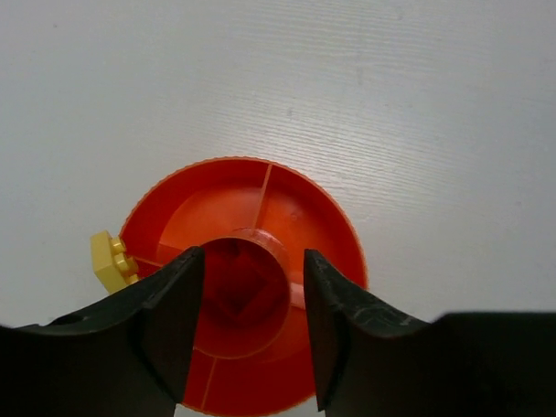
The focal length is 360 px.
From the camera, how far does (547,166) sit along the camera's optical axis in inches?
11.67

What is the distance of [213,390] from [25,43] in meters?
0.33

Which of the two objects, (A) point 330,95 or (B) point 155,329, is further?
(A) point 330,95

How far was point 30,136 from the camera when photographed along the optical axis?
0.995 ft

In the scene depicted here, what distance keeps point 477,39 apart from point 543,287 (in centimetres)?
20.9

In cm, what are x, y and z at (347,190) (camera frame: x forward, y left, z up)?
(29.8, -5.7, 1.4)

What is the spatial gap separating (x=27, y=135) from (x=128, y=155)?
0.303ft

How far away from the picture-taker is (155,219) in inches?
9.32

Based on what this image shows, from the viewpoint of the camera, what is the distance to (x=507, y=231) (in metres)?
0.29

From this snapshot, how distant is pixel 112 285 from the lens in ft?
0.57

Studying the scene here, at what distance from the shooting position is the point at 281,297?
0.647 ft

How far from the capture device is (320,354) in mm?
100

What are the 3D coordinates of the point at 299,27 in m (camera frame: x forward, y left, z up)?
(0.302, -0.018, 0.151)

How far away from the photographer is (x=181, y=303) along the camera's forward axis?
0.364ft

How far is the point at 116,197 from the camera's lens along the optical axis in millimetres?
300

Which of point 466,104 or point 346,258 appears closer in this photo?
point 346,258

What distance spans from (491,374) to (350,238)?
0.591 feet

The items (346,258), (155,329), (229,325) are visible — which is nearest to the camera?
(155,329)

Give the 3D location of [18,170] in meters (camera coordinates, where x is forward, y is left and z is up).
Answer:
(0.302, 0.226, 0.033)

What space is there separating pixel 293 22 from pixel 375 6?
0.227 ft

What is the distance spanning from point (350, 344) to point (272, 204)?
8.45 inches

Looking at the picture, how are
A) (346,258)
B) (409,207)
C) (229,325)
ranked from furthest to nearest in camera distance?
(409,207) > (346,258) > (229,325)
